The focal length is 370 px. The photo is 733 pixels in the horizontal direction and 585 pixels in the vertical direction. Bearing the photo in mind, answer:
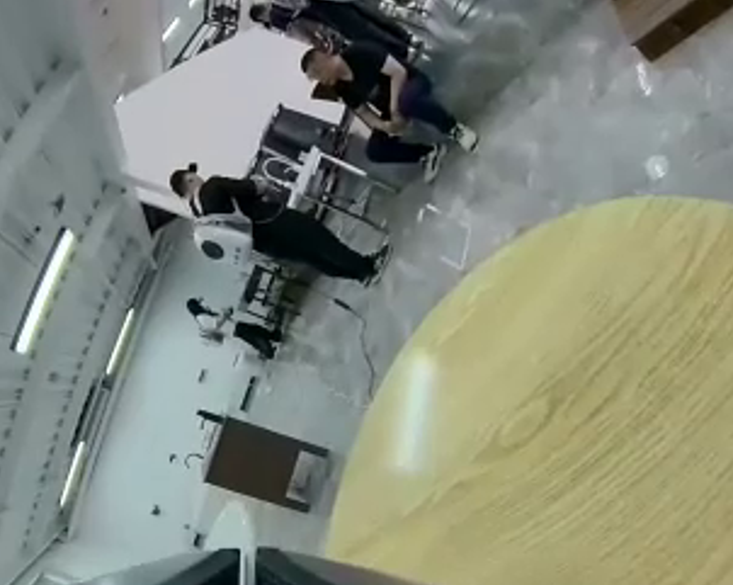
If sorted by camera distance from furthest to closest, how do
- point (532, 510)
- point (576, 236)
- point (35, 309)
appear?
point (35, 309) → point (576, 236) → point (532, 510)

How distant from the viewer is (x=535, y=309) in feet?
1.086

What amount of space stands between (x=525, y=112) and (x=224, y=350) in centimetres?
359.7

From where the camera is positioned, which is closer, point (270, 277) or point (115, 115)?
point (115, 115)

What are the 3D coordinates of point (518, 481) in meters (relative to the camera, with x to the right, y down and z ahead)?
(0.123, 0.136, 0.262)

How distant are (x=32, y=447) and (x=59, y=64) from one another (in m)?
3.925

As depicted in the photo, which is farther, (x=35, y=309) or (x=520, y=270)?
(x=35, y=309)

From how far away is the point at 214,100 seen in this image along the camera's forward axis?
4417 mm

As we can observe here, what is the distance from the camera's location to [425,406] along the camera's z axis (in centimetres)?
41.0

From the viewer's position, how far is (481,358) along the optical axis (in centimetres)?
36.5

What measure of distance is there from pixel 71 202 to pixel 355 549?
3.961 m

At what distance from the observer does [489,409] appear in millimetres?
327

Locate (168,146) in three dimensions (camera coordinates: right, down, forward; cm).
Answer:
(-217.8, -182.1, 389.3)

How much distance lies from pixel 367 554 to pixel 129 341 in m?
4.334

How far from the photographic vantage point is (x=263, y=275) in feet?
14.330

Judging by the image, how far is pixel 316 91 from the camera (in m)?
3.252

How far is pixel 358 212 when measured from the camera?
3.114 metres

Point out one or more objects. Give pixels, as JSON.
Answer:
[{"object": "table", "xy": [661, 472]}]
